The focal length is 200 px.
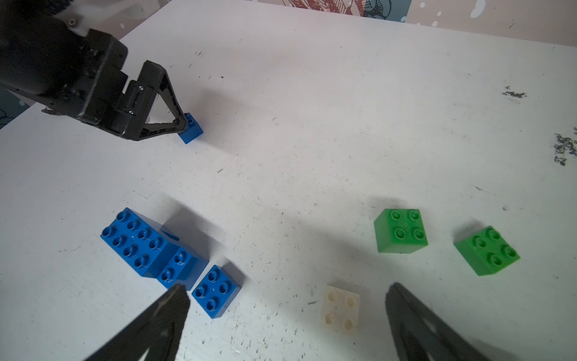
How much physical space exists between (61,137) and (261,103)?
0.343 meters

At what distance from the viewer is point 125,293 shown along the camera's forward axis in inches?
8.60

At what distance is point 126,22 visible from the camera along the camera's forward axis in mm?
536

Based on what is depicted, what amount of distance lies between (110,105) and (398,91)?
1.193 feet

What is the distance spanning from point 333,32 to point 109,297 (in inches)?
20.68

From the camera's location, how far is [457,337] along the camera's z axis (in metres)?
0.065

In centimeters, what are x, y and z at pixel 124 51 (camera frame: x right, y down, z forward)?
(-13.4, -9.7, 16.7)

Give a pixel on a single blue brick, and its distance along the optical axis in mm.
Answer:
[215,290], 193 mm

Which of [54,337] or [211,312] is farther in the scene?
[54,337]

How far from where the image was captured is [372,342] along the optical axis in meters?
0.181

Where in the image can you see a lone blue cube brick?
(191,128)

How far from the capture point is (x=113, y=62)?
16.2 centimetres

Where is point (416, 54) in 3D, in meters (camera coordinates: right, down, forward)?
(0.227, -0.202, 0.357)

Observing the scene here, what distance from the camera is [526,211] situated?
8.65 inches

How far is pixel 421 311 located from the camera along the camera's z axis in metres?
0.075

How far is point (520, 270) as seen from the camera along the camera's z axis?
0.195 metres

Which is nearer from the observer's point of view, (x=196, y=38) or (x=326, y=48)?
(x=326, y=48)

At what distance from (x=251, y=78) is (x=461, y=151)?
0.337 m

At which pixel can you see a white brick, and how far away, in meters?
(340, 308), 0.176 meters

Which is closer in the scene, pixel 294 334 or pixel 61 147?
pixel 294 334

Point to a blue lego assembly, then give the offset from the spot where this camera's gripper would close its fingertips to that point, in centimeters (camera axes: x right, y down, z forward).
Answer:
(140, 240), offset (-13.3, 0.2, 8.9)
